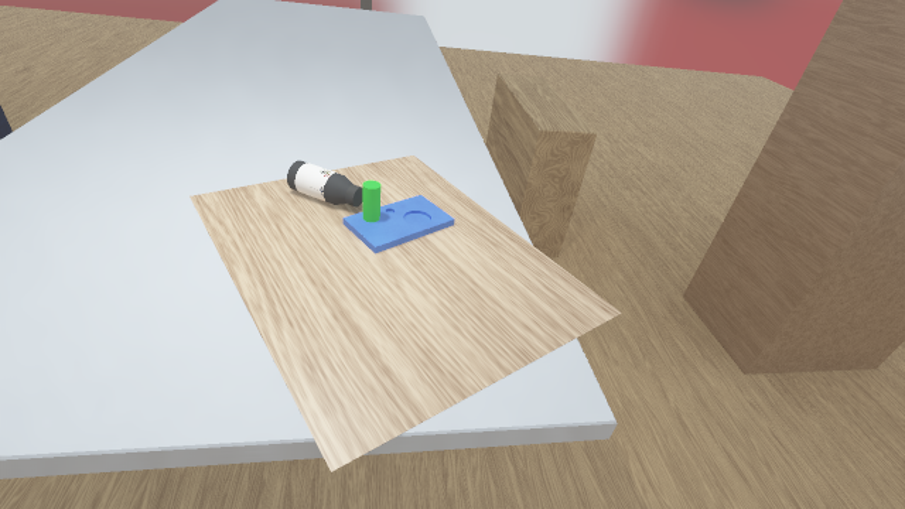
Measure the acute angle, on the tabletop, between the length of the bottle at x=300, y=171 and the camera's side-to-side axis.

around 25°

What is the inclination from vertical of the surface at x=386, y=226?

around 89°

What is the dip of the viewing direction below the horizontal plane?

around 36°

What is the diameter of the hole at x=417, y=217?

around 4.0 cm

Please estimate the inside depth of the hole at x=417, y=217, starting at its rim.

around 0.5 cm

